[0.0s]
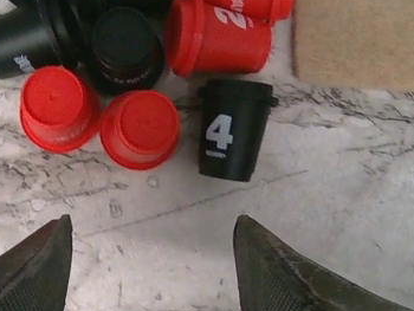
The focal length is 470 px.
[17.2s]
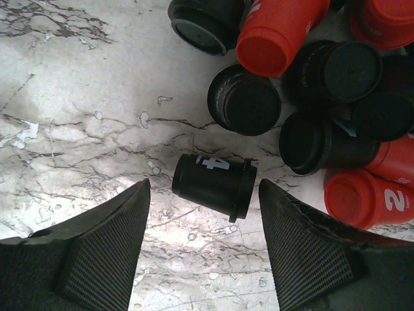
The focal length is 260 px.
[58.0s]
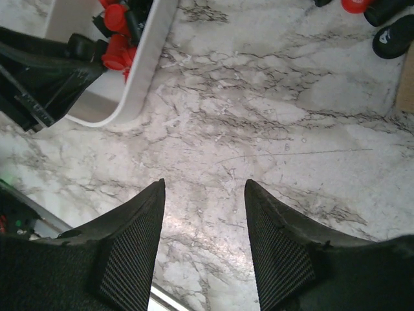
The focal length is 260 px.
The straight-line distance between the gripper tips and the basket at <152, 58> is 26cm.
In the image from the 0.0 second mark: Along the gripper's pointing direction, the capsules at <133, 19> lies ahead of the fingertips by 9cm.
